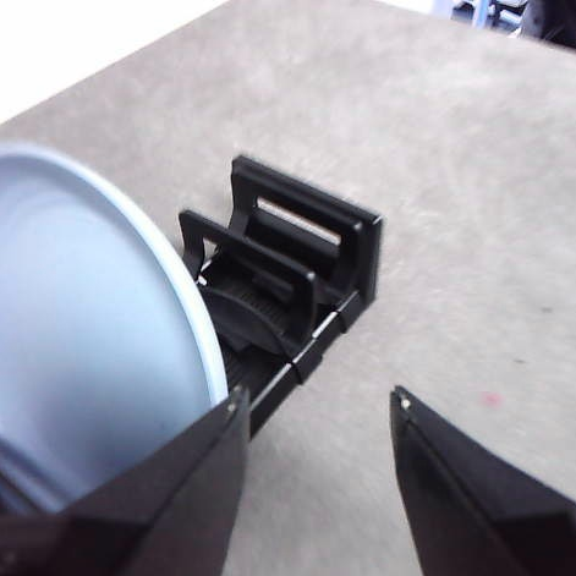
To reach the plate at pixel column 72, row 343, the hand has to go left.
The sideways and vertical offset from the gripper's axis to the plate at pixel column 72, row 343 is 114 mm to the left and 40 mm down.
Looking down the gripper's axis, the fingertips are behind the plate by 119 mm.
